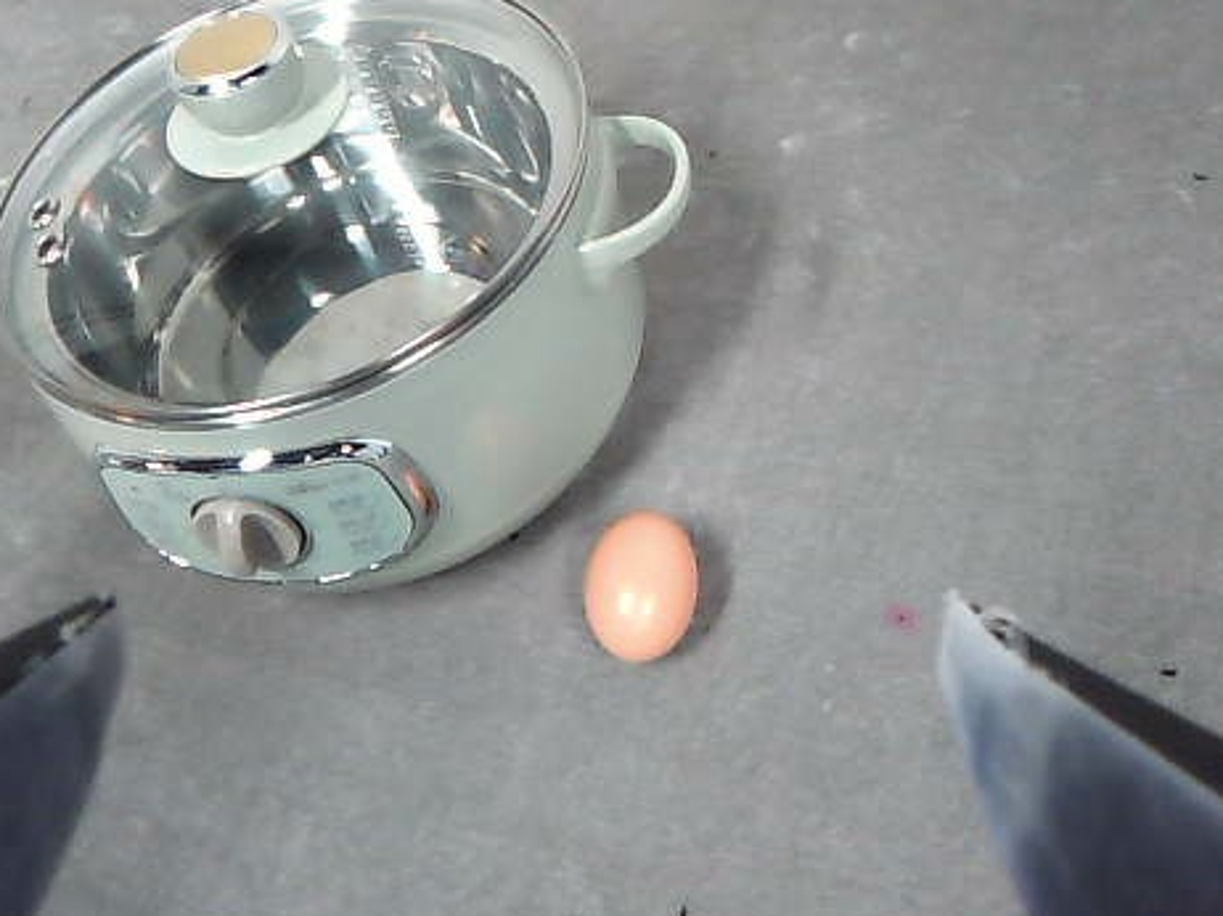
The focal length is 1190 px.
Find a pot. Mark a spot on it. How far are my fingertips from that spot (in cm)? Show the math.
Where the fingertips would meet: pixel (560, 628), depth ≈ 13.4 cm
Pot: pixel (353, 403), depth ≈ 39.1 cm
Forward = object depth - fingertip depth = 39.1 - 13.4 = 25.7 cm
Right of the fingertips ≈ -6.8 cm
Down from the fingertips ≈ -2.4 cm
Straight-line distance = √(forward² + right² + down²) = √(25.7² + (-6.8)² + (-2.4)²) = 26.7 cm
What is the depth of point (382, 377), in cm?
39.0
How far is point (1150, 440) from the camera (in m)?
0.463
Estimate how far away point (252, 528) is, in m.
0.421
